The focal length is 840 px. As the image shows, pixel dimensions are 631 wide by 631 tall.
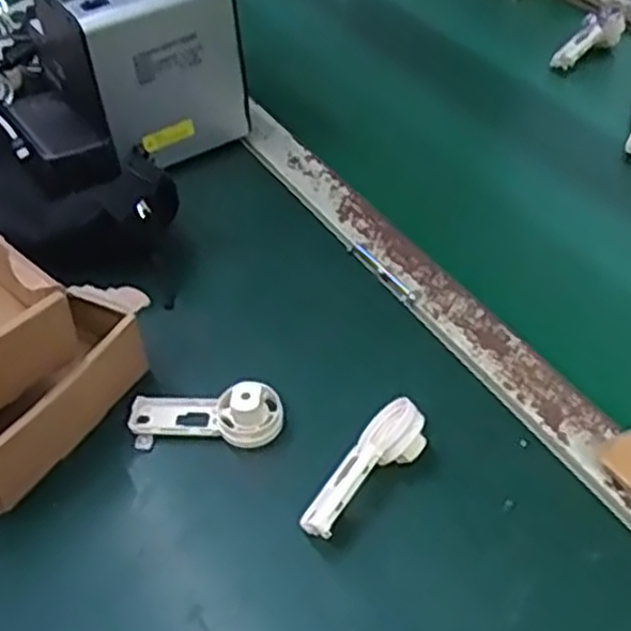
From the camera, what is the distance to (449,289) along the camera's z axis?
59.9cm

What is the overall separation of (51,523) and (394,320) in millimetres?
255

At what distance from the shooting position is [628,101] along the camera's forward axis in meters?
0.797

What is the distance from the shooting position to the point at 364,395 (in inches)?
20.37

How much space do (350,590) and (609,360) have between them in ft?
1.083

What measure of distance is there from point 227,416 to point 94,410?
82mm

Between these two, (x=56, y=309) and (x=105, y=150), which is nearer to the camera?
(x=56, y=309)

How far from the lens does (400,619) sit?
1.405 ft

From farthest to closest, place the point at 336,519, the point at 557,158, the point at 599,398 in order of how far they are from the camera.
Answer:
the point at 557,158
the point at 599,398
the point at 336,519

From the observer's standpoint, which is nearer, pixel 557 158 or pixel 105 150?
pixel 105 150

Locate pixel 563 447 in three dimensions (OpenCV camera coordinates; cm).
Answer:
(14.4, 7.7, 49.5)

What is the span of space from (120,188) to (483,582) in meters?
0.360

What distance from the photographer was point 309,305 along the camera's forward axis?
58.8 cm

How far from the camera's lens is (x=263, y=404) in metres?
0.506

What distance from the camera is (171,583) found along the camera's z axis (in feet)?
1.461

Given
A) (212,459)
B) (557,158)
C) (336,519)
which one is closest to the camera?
(336,519)

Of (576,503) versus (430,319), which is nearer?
(576,503)

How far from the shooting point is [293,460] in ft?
1.623

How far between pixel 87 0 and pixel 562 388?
44.7 centimetres

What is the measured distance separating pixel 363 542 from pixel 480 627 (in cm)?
7.5

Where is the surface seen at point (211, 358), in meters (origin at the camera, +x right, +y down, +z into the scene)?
(-0.068, 0.028, 0.547)

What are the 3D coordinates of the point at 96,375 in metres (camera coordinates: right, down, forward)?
(-0.131, 0.036, 0.499)

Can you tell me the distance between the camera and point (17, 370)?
0.467 meters
